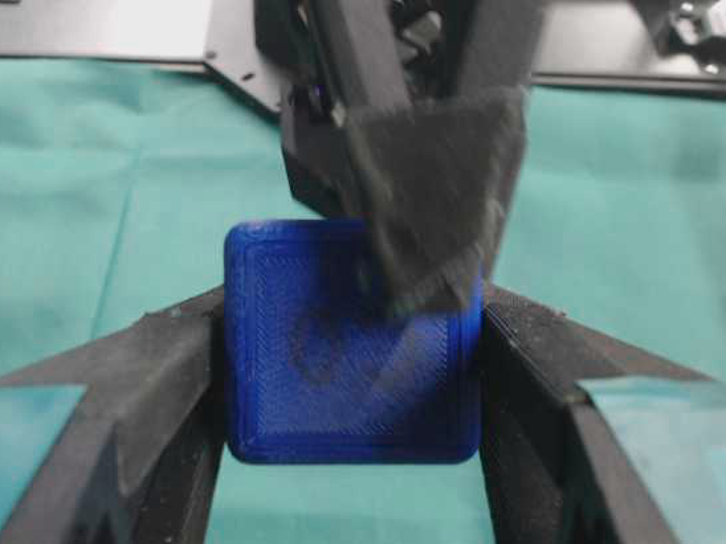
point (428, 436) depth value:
14.1 centimeters.
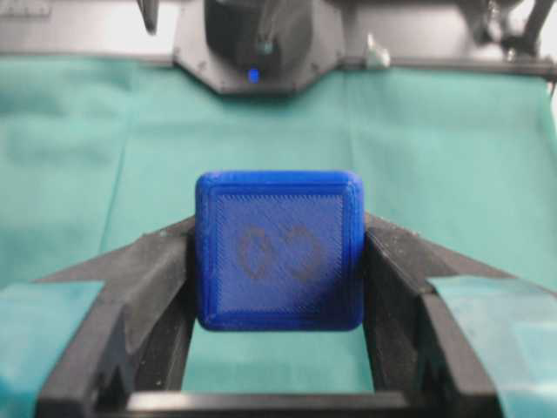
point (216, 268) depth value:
13.8 centimeters.
